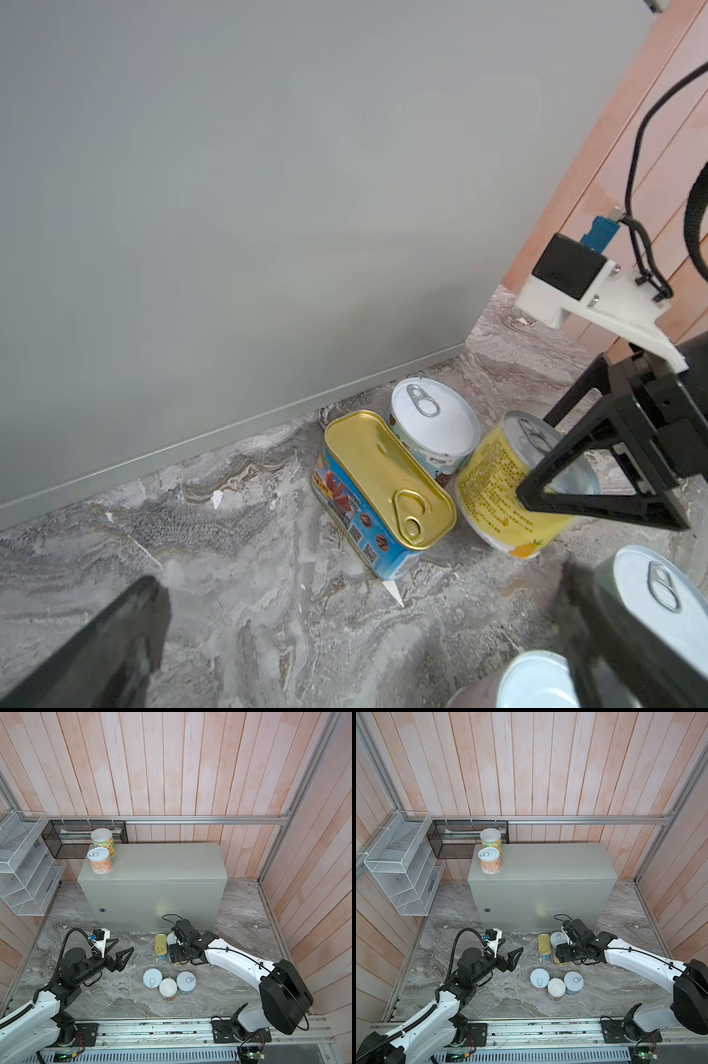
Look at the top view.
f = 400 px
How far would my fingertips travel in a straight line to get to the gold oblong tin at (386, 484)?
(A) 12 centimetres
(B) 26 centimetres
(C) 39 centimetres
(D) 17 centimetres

(D)

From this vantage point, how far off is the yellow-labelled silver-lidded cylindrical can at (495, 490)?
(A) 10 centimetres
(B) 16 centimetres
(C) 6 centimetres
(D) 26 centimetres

(D)

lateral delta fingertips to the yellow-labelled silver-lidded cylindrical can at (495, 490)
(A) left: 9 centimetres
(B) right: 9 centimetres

(B)

